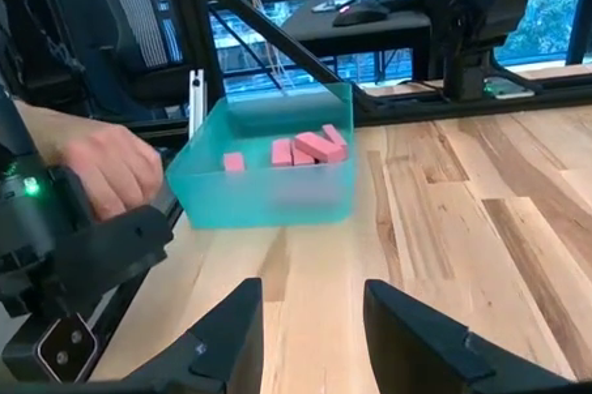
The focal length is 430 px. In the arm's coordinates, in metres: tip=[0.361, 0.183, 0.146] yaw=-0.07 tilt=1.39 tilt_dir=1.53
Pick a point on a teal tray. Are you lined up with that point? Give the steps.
Teal tray: pixel (268, 196)
Going straight down, the gripper lands: below the picture
Error right in the picture: about -0.044 m
Error up in the picture: about 0.278 m
Picture right, in the arm's axes = (cos(yaw), sin(yaw)) = (cos(-0.07), sin(-0.07)) = (0.998, -0.070)
Picture up, in the arm's axes = (-sin(yaw), cos(yaw)) = (0.070, 0.998)
Move = error right * picture right + error up * picture up = -0.044 * (0.998, -0.070) + 0.278 * (0.070, 0.998) = (-0.024, 0.281) m
New position = tip + move = (0.361, 0.183) + (-0.024, 0.281) = (0.337, 0.464) m
Distance to move = sqrt((-0.024)^2 + 0.281^2) = 0.282 m
Lined up (within 0.02 m)? 0.282 >= 0.02, so no
